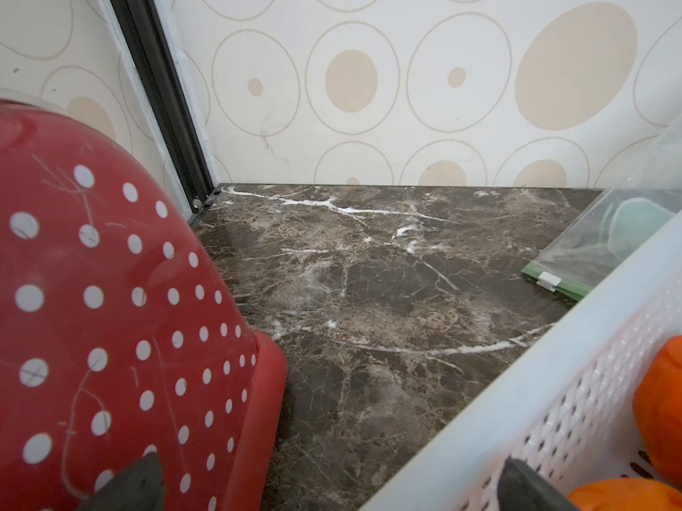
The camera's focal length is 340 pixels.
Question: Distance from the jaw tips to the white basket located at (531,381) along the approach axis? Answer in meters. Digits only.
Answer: 0.033

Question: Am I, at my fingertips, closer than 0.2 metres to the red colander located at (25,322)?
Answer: yep

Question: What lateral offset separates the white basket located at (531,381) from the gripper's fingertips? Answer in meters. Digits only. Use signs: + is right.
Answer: 0.073

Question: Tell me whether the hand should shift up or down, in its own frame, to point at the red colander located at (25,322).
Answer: up

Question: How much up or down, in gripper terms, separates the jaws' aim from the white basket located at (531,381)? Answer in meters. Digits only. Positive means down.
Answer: -0.002

